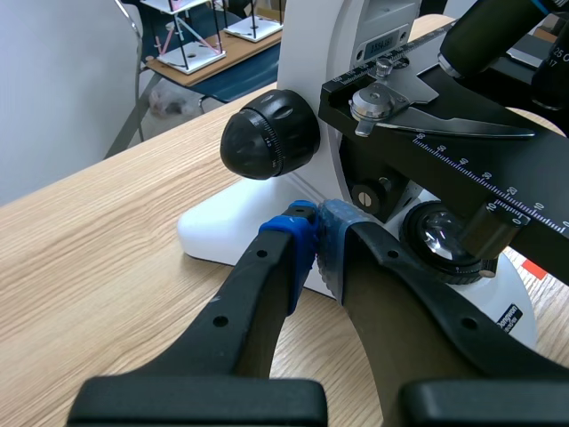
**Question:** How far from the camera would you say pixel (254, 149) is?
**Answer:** 21.1 cm

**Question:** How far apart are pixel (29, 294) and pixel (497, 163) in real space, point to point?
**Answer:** 34.8 cm

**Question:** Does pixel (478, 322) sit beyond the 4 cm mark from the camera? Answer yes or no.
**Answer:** Yes

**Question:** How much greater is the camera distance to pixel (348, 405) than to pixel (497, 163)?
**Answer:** 11.4 cm

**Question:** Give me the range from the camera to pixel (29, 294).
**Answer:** 29.2 cm

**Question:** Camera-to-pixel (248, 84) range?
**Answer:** 100.0 cm

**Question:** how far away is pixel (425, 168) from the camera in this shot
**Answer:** 14.1 cm

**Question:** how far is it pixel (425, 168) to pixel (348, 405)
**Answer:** 18.6 cm

